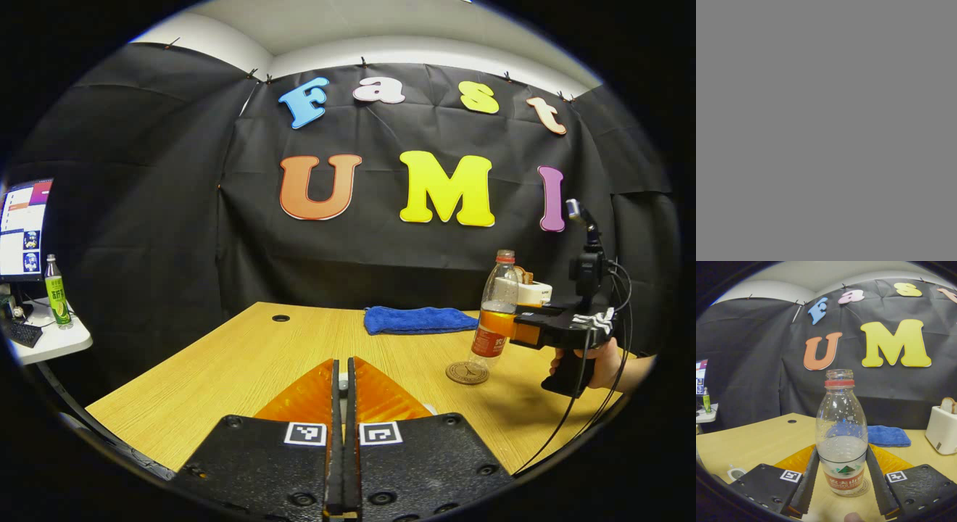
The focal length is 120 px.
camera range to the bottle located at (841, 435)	10.7 centimeters
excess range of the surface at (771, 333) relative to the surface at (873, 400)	35.3 centimeters
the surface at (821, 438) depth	11.4 centimeters
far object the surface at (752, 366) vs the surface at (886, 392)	the surface at (752, 366)
